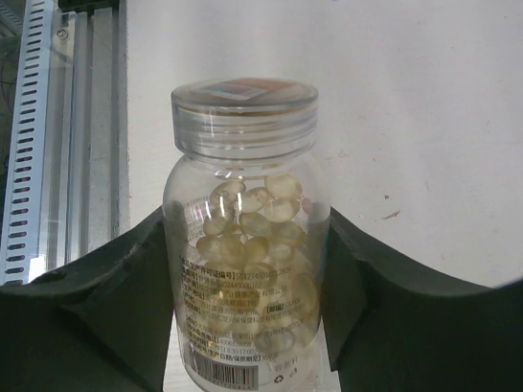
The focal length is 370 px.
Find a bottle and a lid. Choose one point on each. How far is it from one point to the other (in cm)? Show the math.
Bottle: at (245, 207), depth ≈ 9.3 cm
Lid: at (247, 119), depth ≈ 8.6 cm
Difference in the image plane ≈ 2.1 cm
Depth difference = 9.3 - 8.6 = 0.7 cm
Total distance = sqrt(difference in the image plane^2 + depth difference^2) = sqrt(2.1^2 + 0.7^2) = 2.2 cm
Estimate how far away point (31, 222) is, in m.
0.354
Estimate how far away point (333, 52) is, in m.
0.374
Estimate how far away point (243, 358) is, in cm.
10.7
